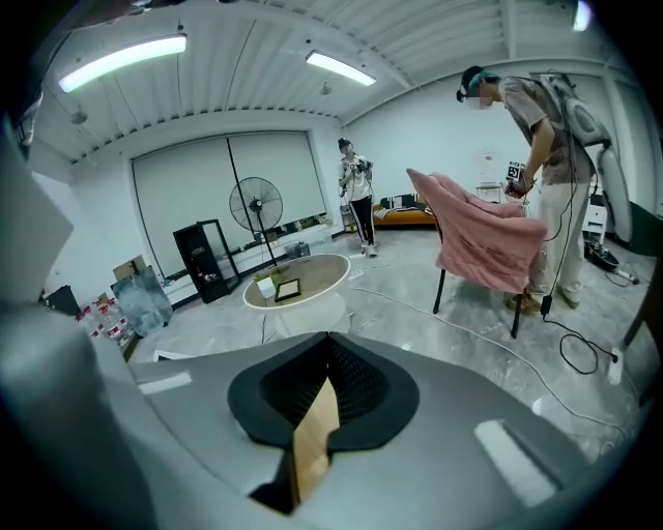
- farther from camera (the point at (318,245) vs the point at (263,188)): The point at (318,245)
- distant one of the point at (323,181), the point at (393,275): The point at (323,181)
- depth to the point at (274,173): 9 feet
